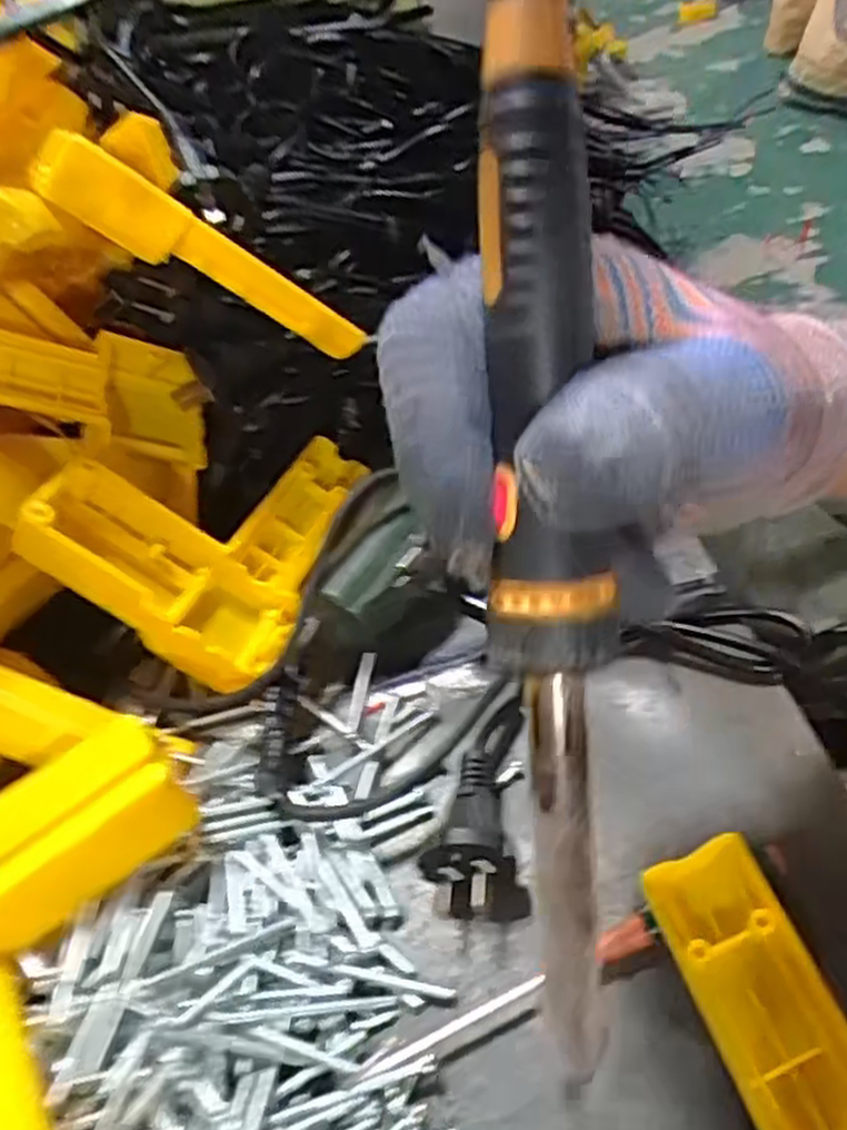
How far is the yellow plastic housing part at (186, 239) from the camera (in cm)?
36.8
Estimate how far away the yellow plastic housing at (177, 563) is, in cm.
39.7
